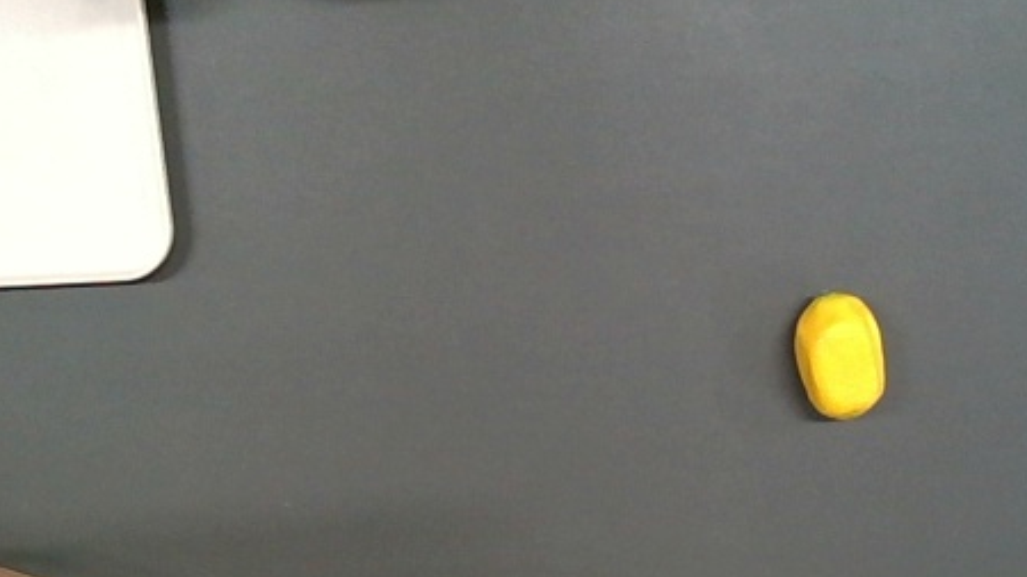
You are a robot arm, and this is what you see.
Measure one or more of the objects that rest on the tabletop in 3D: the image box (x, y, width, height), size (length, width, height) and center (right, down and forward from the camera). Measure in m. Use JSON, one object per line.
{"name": "yellow computer mouse", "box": [794, 292, 92, 128], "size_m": [0.076, 0.050, 0.038], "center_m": [0.206, 0.041, 0.549]}

